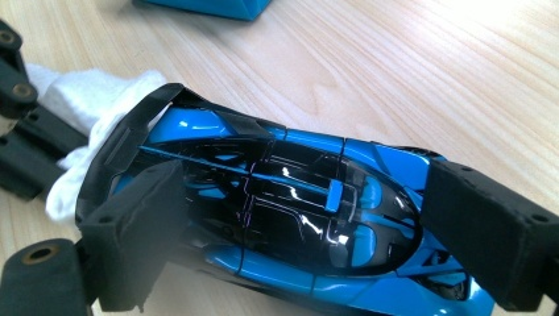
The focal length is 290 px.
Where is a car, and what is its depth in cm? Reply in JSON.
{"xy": [303, 199], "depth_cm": 9.3}
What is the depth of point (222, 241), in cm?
9.6
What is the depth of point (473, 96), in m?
0.156
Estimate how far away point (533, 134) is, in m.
0.142
